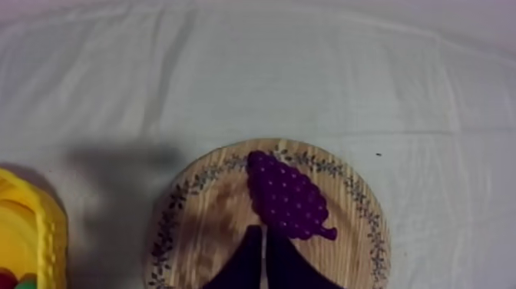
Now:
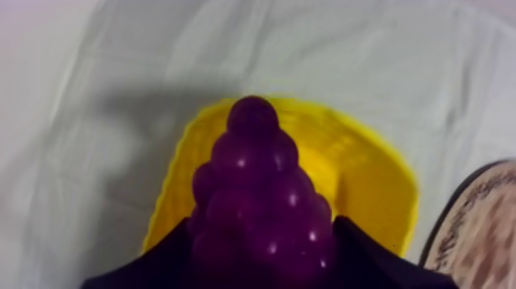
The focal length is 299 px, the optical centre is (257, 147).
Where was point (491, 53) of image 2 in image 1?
[215, 55]
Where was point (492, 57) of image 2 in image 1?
[216, 59]
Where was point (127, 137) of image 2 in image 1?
out of view
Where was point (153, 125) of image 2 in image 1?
out of view
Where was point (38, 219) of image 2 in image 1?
out of view
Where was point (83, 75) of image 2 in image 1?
out of view
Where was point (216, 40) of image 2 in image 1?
out of view
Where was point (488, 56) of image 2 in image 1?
[210, 60]
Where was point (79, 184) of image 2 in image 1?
out of view
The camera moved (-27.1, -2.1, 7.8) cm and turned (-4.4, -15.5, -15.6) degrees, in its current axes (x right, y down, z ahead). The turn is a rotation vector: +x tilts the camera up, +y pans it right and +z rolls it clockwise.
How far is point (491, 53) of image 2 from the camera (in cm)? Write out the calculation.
In image 1: (215, 55)
Lens distortion: too large to triangulate
Estimated depth ≈ 34.0 cm
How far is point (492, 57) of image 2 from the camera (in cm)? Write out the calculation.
In image 1: (216, 59)
Lens distortion: too large to triangulate
Estimated depth ≈ 33.9 cm
